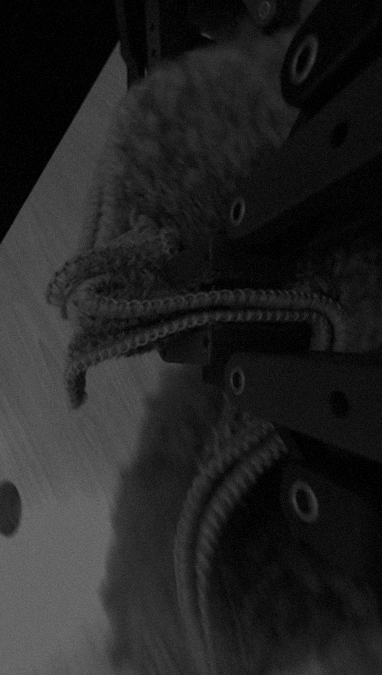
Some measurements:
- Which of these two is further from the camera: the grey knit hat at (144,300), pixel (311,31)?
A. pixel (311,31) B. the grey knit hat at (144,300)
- B.
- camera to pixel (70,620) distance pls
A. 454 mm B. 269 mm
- B.
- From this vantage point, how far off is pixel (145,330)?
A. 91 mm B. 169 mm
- A.
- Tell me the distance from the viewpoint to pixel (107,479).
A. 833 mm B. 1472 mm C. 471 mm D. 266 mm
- D.
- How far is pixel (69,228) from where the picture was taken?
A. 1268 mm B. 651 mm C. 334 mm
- C.
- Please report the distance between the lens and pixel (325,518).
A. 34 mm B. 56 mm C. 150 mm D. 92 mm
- B.
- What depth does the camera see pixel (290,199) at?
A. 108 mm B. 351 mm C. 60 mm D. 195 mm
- C.
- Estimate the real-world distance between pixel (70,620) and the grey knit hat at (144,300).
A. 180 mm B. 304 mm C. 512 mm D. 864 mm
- B.
